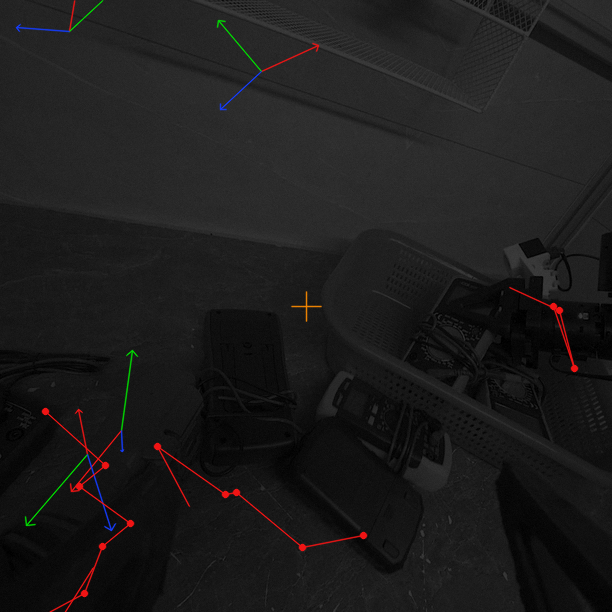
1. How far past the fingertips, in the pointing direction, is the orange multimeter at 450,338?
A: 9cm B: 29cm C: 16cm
B
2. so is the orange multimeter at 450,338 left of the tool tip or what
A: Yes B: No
B
